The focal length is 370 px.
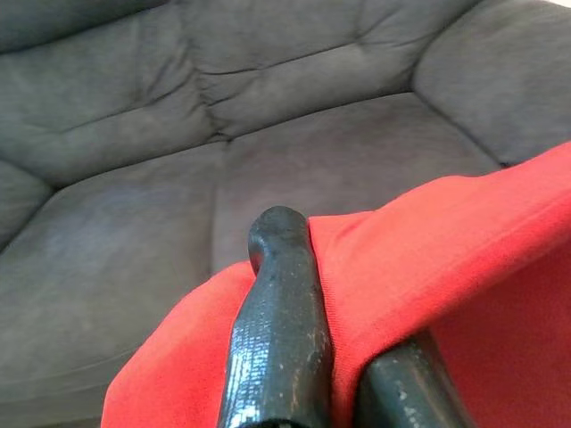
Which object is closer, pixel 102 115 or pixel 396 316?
pixel 396 316

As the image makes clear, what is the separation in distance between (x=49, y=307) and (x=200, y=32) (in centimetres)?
62.6

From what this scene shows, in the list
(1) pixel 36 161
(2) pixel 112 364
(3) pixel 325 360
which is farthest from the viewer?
(1) pixel 36 161

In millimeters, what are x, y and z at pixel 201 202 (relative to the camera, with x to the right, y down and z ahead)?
(-160, -16, 658)

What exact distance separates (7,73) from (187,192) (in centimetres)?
56.1

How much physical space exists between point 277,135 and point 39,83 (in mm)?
572

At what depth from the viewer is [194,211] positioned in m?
0.640

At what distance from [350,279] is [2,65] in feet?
3.567

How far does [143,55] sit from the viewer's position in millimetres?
817

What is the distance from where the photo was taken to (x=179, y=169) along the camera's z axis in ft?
2.566

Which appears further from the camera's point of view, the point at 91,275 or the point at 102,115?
the point at 102,115

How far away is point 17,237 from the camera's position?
76.9 centimetres

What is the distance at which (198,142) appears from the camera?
0.878 meters

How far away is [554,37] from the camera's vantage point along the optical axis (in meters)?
0.563

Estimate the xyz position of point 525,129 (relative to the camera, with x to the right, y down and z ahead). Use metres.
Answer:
(0.329, -0.114, 0.503)

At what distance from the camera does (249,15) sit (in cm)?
77.8

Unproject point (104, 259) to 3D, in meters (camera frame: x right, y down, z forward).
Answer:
(-0.301, 0.077, 0.588)

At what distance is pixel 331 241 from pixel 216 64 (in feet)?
2.735

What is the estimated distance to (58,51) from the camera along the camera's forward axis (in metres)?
0.825

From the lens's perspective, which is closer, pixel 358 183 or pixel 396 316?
pixel 396 316

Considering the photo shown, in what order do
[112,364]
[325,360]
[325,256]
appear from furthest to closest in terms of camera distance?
[112,364] → [325,256] → [325,360]

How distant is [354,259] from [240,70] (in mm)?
832

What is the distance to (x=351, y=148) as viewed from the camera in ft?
2.122
